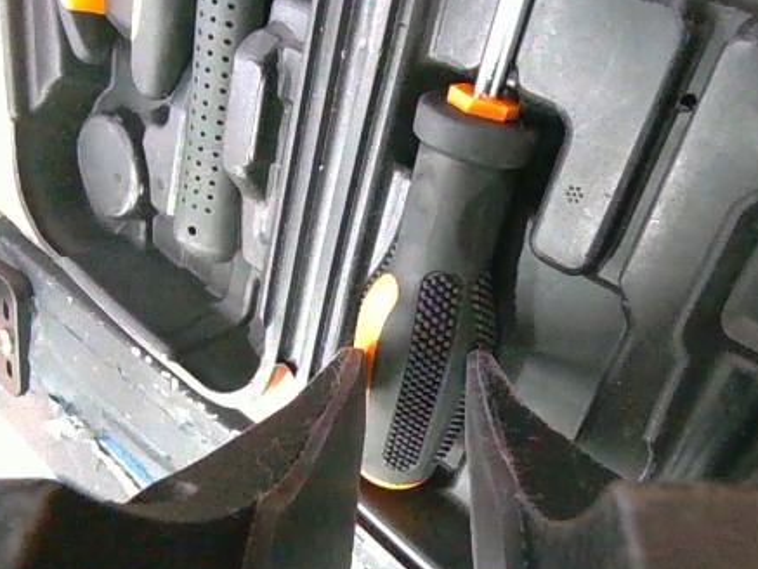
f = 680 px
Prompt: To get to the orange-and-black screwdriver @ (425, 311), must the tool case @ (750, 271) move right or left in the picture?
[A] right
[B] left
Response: [B]

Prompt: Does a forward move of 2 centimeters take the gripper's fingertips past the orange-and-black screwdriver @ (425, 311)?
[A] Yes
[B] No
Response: [A]

